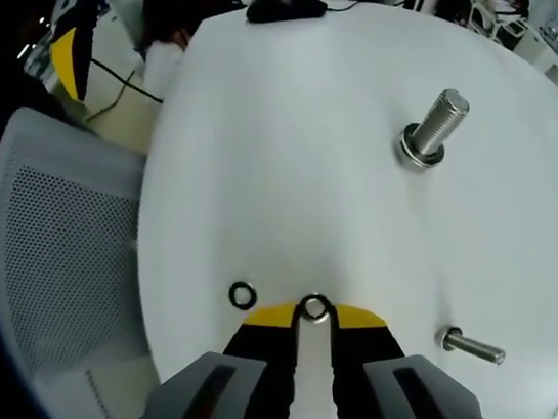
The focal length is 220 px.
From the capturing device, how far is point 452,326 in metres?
0.103

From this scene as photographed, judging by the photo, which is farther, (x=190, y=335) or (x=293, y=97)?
(x=293, y=97)

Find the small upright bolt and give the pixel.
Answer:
(472,346)

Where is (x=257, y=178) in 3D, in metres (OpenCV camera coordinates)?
(-0.015, -0.022, 0.153)

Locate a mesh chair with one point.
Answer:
[53,269]

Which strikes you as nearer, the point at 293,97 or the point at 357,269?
the point at 357,269

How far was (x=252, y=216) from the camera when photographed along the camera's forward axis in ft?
0.480

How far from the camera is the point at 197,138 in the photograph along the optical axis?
0.172 m

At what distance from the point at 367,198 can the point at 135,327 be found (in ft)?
0.728

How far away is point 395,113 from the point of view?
153 millimetres

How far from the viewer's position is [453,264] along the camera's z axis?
11.6 centimetres

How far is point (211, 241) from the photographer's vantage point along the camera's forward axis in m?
0.146

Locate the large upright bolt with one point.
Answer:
(433, 130)

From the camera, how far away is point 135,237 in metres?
0.169

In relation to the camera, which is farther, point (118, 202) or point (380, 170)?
point (118, 202)

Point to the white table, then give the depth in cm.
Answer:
(308, 166), 15.0 cm

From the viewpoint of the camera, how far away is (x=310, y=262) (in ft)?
0.436

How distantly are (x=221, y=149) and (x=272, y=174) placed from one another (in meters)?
0.049

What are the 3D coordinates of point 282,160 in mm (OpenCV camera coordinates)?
(2, -35, 154)

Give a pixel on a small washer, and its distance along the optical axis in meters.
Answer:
[315, 308], 0.123 meters

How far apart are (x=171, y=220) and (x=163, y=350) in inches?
4.21

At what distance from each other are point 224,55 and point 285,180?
7.23 inches
